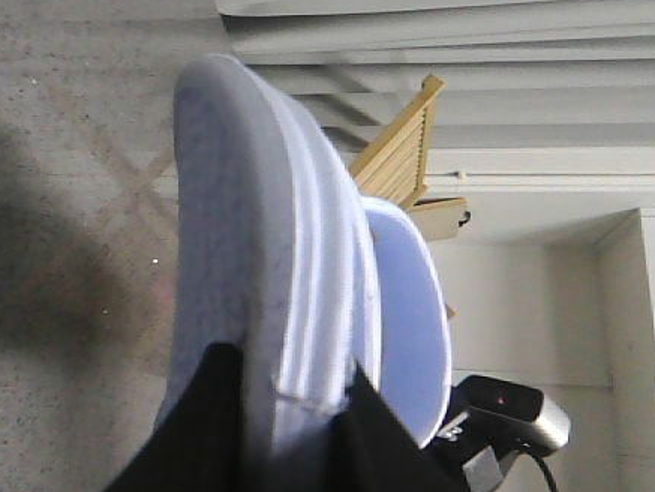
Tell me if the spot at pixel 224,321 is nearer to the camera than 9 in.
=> Yes
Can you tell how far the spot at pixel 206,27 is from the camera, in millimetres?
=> It's 800 mm away.
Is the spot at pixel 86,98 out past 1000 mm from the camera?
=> No
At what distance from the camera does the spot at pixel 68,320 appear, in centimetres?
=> Roughly 47.0 cm.
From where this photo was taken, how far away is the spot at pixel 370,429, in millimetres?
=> 90 mm, roughly.
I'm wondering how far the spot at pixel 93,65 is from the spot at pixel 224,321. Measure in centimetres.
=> It's about 41.8 cm.
